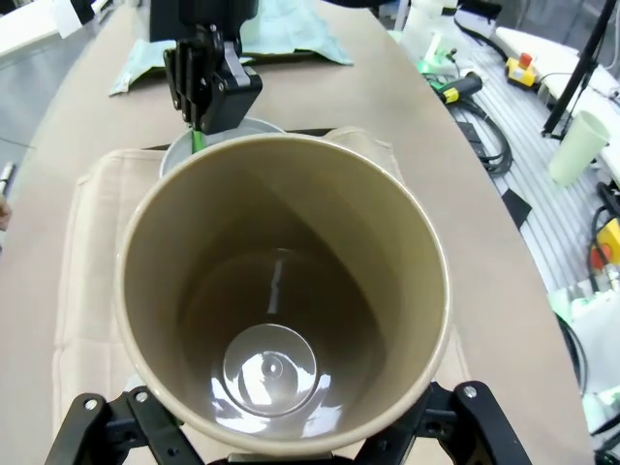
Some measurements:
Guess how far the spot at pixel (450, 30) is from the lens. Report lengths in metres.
Estimated at 0.712 metres.
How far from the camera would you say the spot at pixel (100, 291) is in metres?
Its depth is about 0.277 metres.
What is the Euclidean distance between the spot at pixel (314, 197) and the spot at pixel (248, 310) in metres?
Approximately 0.070 metres.
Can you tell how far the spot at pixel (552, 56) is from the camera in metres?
Estimated at 0.840 metres.
